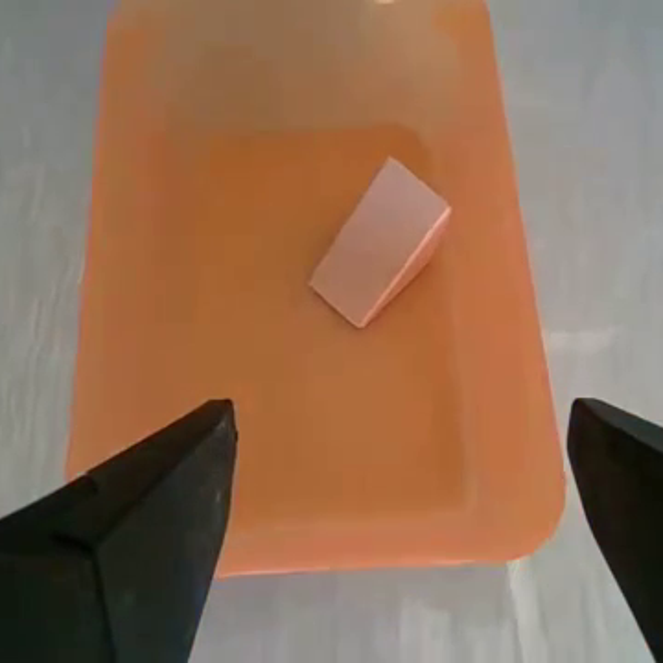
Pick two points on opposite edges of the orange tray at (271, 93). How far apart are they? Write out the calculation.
Real size: about 12.6 cm
Edge pixels: (83, 288), (531, 288)
Size in the image = 531 - 83 = 448 px
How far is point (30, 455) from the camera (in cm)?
21.9
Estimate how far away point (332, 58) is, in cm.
22.6
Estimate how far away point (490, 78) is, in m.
0.191
